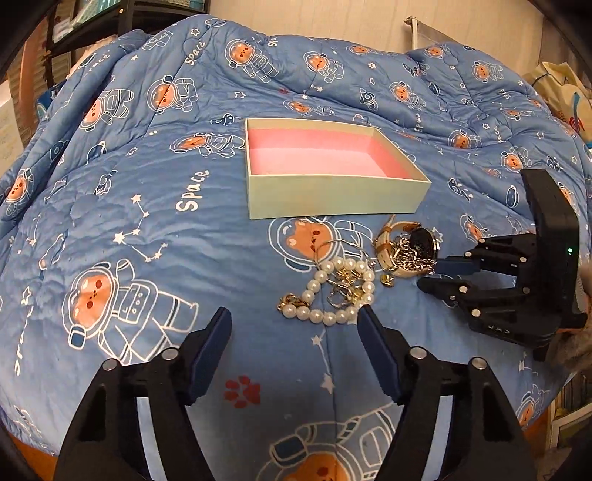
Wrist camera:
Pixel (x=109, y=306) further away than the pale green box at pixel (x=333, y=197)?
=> no
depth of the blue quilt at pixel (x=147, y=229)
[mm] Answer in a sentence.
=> The camera is separated from the blue quilt at pixel (x=147, y=229) by 183 mm.
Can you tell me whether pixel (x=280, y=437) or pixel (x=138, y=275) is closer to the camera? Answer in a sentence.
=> Of pixel (x=280, y=437) and pixel (x=138, y=275), the one in front from the camera's view is pixel (x=280, y=437).
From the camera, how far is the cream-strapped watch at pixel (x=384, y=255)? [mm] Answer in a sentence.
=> The estimated depth of the cream-strapped watch at pixel (x=384, y=255) from the camera is 189 mm.
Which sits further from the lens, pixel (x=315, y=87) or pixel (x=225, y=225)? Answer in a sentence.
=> Of pixel (x=225, y=225) and pixel (x=315, y=87), the camera is farther from pixel (x=315, y=87).
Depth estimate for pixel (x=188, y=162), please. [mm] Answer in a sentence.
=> Pixel (x=188, y=162) lies at roughly 260 mm from the camera.
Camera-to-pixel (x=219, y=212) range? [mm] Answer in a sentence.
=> The image puts pixel (x=219, y=212) at a depth of 209 mm.
